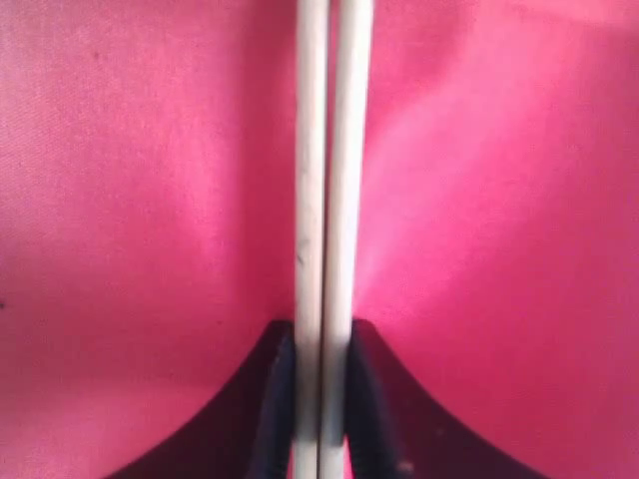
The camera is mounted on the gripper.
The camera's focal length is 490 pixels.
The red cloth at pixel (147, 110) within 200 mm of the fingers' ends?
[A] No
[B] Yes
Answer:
B
